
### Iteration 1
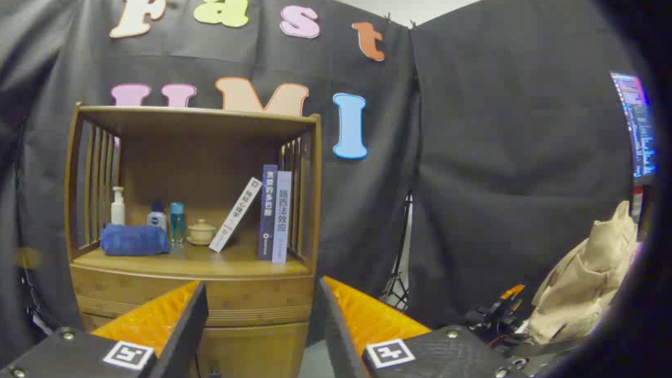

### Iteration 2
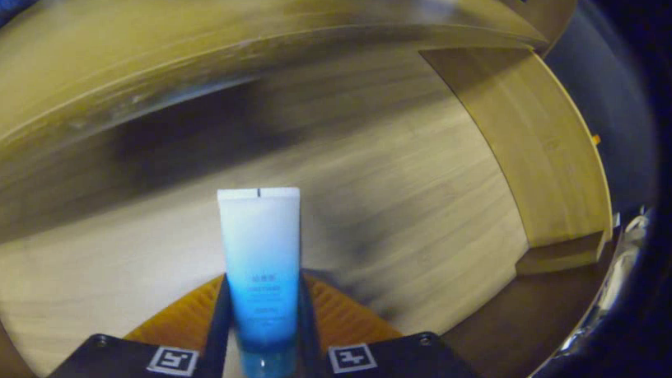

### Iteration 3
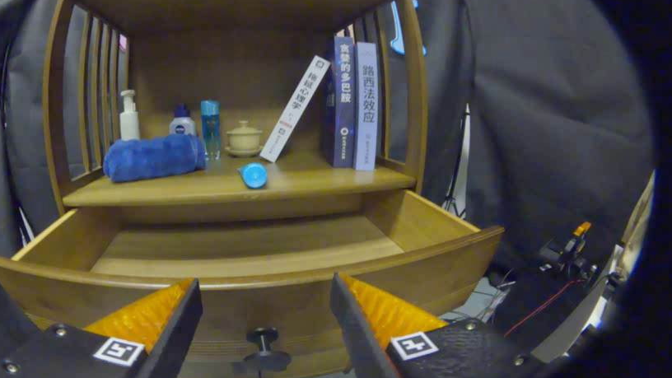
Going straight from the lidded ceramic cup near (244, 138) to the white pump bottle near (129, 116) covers 26 cm.
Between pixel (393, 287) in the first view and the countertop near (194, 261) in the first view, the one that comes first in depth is the countertop near (194, 261) in the first view.
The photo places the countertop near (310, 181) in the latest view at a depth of 39 cm.
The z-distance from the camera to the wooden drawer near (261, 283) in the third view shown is 16 cm.
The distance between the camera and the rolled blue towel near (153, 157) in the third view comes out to 34 cm.
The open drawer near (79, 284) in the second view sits 11 cm from the camera.
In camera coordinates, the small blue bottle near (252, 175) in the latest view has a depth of 33 cm.
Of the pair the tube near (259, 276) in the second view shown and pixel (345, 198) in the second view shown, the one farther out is pixel (345, 198) in the second view shown.
